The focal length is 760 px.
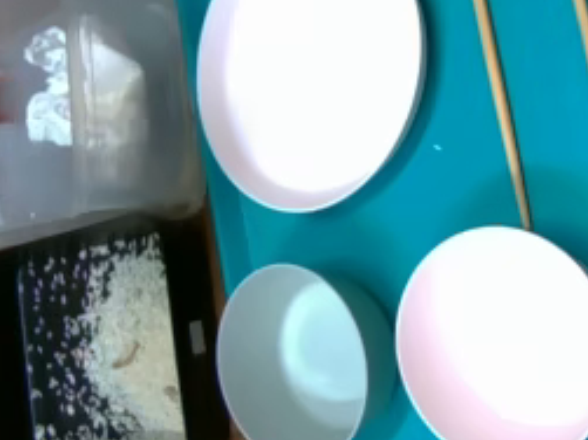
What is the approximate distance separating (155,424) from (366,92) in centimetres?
31.4

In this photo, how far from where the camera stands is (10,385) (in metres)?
0.728

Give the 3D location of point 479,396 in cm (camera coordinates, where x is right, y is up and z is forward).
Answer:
(9.9, -9.5, 39.5)

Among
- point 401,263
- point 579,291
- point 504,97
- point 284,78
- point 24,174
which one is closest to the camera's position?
point 579,291

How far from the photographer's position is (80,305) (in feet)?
2.226

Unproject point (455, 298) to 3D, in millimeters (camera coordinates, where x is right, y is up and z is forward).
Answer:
(86, -42, 397)

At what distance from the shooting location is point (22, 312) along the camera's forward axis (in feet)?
2.425

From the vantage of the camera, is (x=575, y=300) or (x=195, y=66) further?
(x=195, y=66)

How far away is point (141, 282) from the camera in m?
0.624

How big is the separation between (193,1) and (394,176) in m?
0.217

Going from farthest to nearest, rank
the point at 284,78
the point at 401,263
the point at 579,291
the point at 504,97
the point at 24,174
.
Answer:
the point at 24,174, the point at 284,78, the point at 401,263, the point at 504,97, the point at 579,291

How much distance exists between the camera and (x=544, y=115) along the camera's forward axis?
15.31 inches

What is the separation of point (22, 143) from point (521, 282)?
506mm

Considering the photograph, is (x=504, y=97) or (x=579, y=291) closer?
(x=579, y=291)

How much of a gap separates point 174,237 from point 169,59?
12.7 cm

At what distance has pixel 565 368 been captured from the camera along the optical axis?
366 mm

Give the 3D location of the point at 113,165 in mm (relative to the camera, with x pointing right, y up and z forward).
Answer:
(-110, 35, 517)

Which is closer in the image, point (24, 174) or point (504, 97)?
point (504, 97)

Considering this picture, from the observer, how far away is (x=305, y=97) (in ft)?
1.648

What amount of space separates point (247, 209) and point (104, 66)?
12.8cm

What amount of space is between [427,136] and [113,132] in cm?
20.6

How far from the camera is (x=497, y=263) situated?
380 millimetres

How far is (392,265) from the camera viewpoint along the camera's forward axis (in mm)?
459
